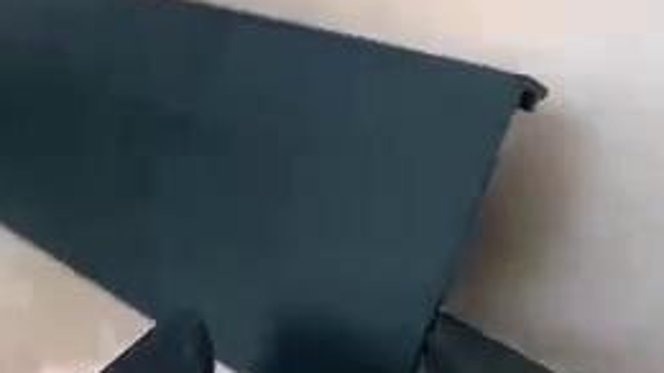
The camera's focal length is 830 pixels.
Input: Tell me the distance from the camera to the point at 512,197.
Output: approximately 12.0 cm
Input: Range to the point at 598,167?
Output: approximately 11.5 cm
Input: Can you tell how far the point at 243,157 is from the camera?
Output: approximately 12.6 cm
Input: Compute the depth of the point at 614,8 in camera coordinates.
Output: approximately 11.6 cm
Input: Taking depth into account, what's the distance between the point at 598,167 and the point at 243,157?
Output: approximately 5.0 cm
